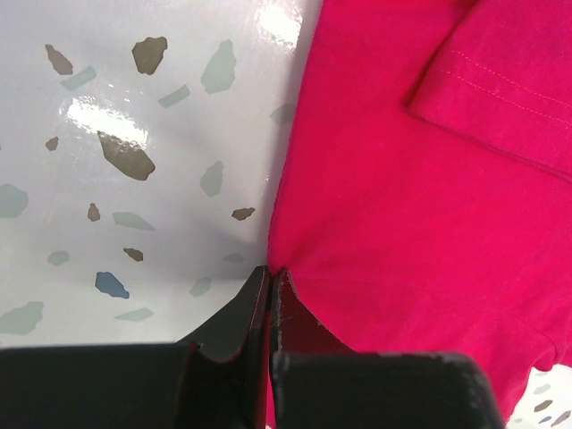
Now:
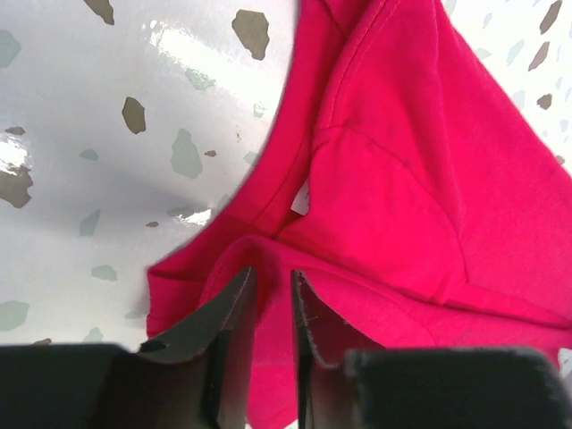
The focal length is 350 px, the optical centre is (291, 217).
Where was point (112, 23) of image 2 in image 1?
out of view
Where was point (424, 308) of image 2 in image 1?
out of view
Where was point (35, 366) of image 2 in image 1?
on the gripper
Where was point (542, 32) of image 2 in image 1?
out of view
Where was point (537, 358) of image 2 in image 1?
on the gripper
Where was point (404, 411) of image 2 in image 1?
on the gripper
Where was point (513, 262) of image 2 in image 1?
out of view
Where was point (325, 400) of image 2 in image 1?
on the gripper
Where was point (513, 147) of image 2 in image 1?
out of view
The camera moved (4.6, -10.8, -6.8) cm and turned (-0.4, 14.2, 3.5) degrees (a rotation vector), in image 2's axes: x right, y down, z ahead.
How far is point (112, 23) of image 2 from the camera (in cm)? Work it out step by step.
Same point in image 1: out of view, so can't triangulate
Depth by eye ≈ 11.9 cm
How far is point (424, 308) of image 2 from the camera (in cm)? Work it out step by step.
Same point in image 1: out of view, so can't triangulate
Depth by eye ≈ 29.3 cm
